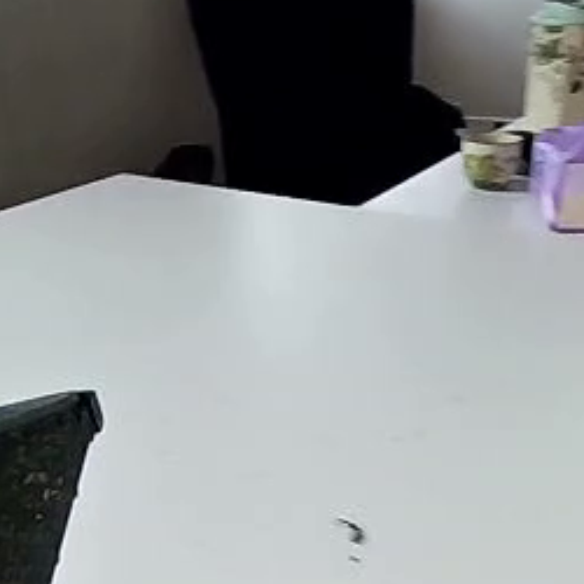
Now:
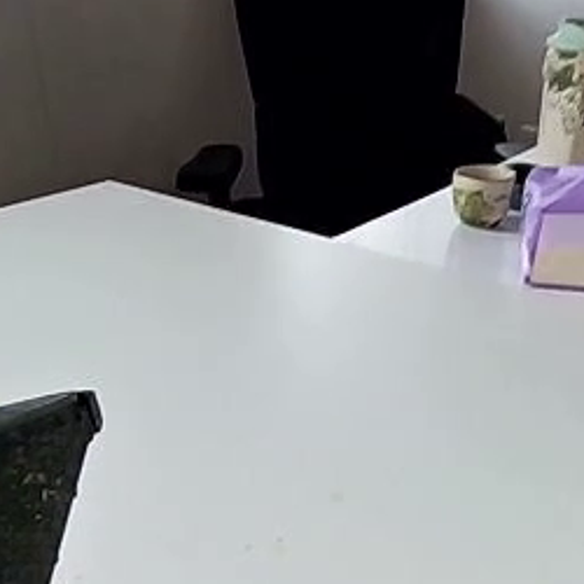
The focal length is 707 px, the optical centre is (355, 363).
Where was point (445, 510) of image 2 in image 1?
[552, 405]
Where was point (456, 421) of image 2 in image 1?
[534, 340]
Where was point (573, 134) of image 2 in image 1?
[562, 102]
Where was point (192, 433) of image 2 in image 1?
[302, 367]
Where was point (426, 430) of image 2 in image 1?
[510, 349]
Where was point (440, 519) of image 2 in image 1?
[551, 412]
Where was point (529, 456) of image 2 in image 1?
out of view
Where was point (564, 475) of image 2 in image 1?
out of view
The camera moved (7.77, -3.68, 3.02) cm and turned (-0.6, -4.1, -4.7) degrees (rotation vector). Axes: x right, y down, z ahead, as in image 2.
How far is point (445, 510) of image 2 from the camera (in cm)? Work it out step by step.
Same point in image 1: (552, 405)
Lens distortion: small
Corrected for the turn = (552, 405) rotated by (0.6, 4.1, 4.7) degrees = (604, 417)
Disparity in x = 604 - 445 = 159 px
Pixels from centre = 604 - 355 = 249 px
Depth = (focal length · move right - pixels from centre · move ahead) / disparity = (707 · 7.77 - 249 · 3.02) / 159 = (5493.39 - 751.98) / 159 = 4741.41 / 159 = 29.8 cm
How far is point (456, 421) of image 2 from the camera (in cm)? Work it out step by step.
Same point in image 1: (534, 340)
Lens distortion: small
Corrected for the turn = (534, 340) rotated by (0.6, 4.1, 4.7) degrees = (591, 349)
Disparity in x = 591 - 456 = 135 px
Pixels from centre = 591 - 355 = 236 px
Depth = (focal length · move right - pixels from centre · move ahead) / disparity = (707 · 7.77 - 236 · 3.02) / 135 = (5493.39 - 712.72) / 135 = 4780.67 / 135 = 35.4 cm
